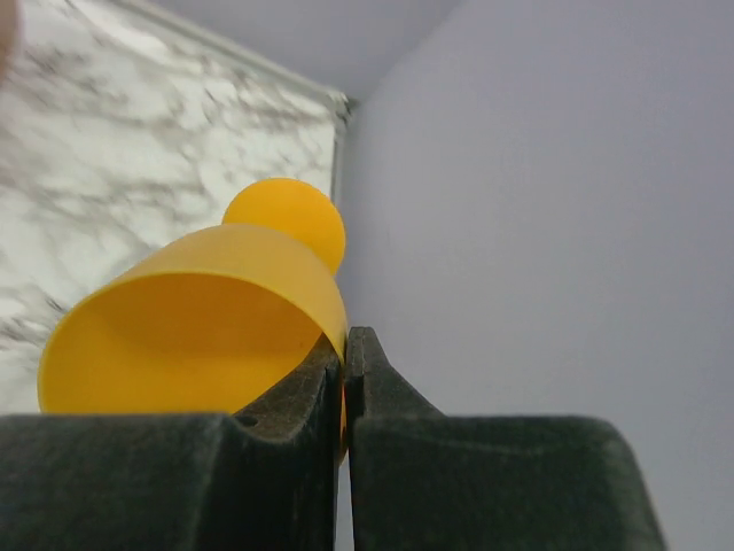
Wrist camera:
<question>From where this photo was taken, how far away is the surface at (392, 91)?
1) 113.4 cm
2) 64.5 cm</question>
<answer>2</answer>
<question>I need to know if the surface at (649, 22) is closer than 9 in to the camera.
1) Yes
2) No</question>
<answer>2</answer>
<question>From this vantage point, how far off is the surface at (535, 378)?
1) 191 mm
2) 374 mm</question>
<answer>2</answer>
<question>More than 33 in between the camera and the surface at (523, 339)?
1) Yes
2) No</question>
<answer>2</answer>
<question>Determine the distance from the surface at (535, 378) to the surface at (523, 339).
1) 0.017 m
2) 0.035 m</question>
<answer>2</answer>
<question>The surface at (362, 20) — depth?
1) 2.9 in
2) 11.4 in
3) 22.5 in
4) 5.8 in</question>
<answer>3</answer>
